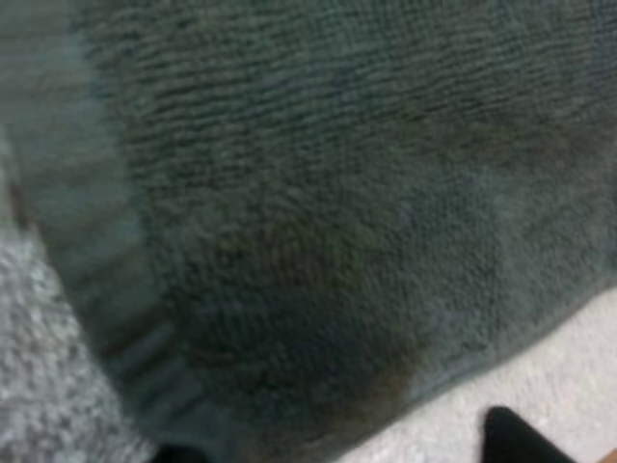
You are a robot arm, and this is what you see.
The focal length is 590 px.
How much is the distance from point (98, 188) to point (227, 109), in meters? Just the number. 0.022
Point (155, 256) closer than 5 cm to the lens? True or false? false
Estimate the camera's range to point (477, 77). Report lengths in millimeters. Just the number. 105
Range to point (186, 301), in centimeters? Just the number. 9.4
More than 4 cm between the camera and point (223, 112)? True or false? true
